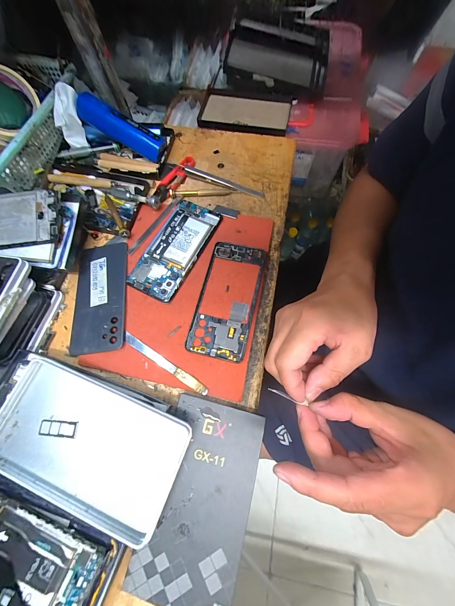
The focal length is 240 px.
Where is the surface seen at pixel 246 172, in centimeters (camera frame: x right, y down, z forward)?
(3.1, -21.2, 38.9)

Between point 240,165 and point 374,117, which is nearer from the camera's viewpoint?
point 240,165

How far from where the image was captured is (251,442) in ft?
0.813

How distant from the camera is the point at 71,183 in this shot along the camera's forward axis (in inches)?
14.73

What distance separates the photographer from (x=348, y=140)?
0.437 meters

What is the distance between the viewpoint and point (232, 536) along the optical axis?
0.219 meters

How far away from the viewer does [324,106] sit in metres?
0.472

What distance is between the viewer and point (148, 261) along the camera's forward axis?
0.327 m

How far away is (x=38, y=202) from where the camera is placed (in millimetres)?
296

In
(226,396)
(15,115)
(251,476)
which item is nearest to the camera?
(251,476)

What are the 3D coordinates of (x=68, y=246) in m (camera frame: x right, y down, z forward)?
(-0.206, -0.073, 0.311)

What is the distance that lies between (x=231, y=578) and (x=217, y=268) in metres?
0.313

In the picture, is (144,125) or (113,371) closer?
(113,371)

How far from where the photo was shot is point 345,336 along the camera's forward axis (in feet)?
0.688

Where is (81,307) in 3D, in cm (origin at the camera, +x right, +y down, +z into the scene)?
(-19.4, 0.5, 31.8)

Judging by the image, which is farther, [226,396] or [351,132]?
[351,132]

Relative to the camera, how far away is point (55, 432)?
0.774 feet

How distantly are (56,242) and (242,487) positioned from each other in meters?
0.347

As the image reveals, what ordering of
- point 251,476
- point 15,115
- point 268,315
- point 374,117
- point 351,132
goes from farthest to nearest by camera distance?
point 374,117 > point 351,132 > point 15,115 > point 268,315 > point 251,476

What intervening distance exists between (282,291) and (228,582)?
1.234 feet

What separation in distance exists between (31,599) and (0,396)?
170mm

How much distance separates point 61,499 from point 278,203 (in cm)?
42.9

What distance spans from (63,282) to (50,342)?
82 mm
